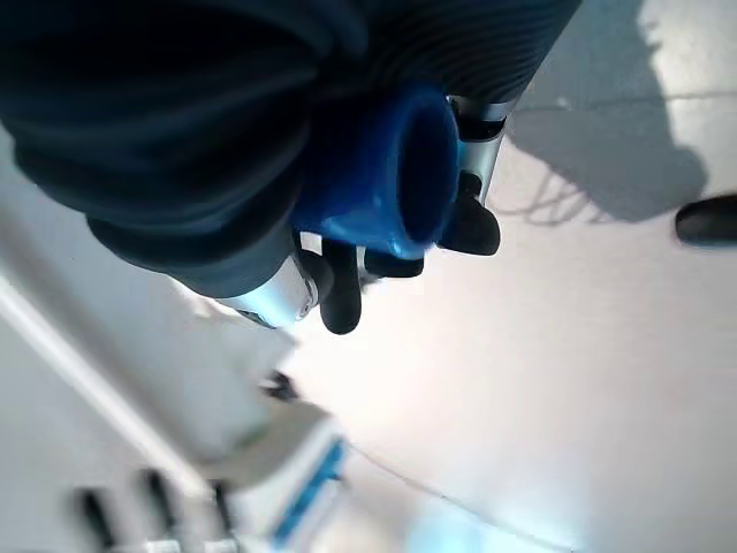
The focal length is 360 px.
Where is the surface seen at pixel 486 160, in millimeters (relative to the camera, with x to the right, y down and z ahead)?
(48, -47, 129)

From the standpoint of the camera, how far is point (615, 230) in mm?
488

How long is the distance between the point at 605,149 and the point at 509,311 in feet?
0.953

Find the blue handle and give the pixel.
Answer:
(403, 173)

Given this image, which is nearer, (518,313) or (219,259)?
(219,259)

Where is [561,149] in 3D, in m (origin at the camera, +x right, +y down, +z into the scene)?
(0.269, -0.184, 0.469)

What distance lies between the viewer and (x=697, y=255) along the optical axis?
0.454 metres

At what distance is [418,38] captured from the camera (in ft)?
0.252

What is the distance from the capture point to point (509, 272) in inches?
23.74

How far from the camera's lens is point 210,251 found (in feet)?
0.209

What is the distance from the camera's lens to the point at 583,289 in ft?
1.817

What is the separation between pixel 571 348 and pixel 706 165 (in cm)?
32.4

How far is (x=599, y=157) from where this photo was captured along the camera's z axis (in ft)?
1.481

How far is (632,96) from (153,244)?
524 millimetres

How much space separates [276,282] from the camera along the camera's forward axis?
9.1 centimetres

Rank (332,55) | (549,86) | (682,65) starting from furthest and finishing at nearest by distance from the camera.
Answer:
(549,86), (682,65), (332,55)

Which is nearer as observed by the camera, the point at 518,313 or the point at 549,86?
the point at 549,86

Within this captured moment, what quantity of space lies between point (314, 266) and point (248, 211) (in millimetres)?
50
